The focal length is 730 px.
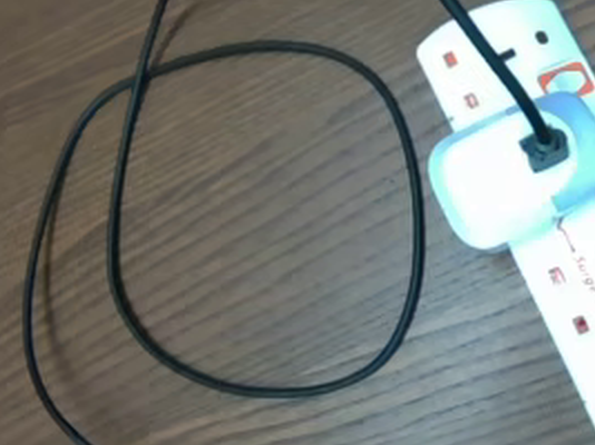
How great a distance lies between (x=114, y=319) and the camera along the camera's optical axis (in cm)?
40.5

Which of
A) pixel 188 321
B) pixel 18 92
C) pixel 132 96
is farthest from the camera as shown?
pixel 18 92

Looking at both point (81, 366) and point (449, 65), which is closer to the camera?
point (449, 65)

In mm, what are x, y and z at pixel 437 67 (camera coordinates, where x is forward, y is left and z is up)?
(328, -64, 70)

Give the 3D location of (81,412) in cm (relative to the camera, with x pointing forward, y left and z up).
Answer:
(40.5, 11.8, -10.5)

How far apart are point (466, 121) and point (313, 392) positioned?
150 millimetres

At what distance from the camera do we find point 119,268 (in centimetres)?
40.8

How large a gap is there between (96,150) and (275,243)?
0.125 meters

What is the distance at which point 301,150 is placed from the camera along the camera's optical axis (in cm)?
37.7

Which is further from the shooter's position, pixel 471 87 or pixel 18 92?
pixel 18 92

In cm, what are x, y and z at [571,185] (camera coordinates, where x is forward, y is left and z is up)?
(26.8, -10.4, 1.4)

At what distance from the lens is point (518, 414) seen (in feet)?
1.046

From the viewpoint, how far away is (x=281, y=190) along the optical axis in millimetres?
378

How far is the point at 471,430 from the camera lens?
326mm

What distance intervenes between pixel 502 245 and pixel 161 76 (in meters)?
0.222

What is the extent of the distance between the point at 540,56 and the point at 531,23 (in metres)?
0.016

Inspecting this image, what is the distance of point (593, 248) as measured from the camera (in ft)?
0.955

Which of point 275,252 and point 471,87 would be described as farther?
point 275,252

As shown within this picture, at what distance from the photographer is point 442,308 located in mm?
339

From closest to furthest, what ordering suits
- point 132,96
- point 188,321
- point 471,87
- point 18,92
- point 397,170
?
point 471,87, point 397,170, point 188,321, point 132,96, point 18,92

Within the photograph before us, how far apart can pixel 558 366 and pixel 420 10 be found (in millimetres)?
186

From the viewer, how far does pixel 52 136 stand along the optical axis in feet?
1.433
